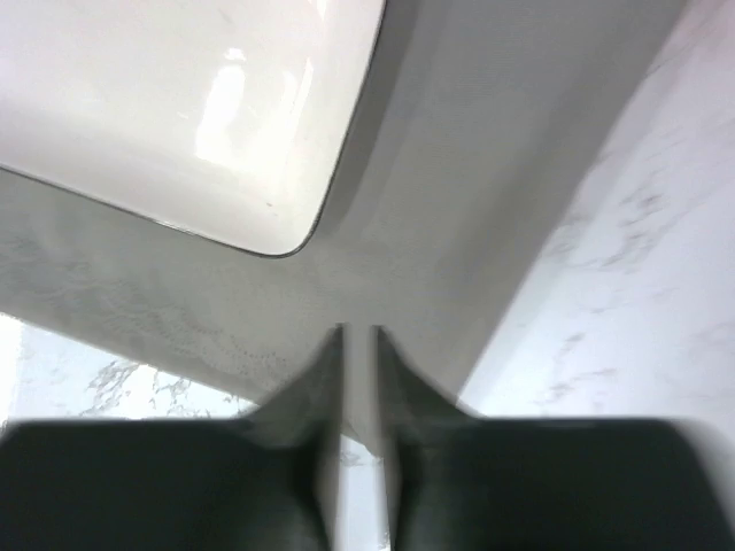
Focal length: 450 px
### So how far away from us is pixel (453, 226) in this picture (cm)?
Its depth is about 24.1 cm.

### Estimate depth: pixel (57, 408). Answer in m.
Around 0.312 m.

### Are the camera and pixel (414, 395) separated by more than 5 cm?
yes

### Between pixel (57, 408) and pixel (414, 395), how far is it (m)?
I'd say 0.325 m.

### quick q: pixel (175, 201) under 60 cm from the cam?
yes

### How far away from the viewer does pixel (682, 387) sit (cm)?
26.9 cm from the camera.

